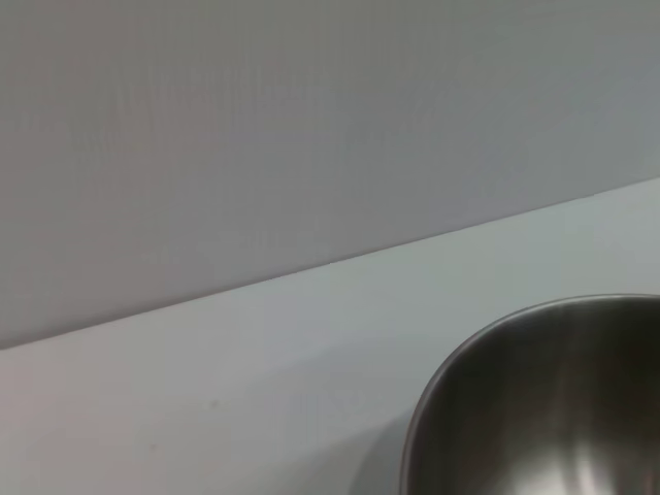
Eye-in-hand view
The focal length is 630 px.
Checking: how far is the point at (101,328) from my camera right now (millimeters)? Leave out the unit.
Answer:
398
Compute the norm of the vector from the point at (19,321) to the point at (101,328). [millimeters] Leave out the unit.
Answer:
48
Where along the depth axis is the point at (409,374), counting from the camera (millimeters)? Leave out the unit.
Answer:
370
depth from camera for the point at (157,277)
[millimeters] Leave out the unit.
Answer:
389
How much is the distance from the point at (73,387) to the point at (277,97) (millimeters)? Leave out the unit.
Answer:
202
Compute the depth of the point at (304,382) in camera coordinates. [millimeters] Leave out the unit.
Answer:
369
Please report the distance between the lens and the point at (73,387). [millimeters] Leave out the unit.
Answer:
365
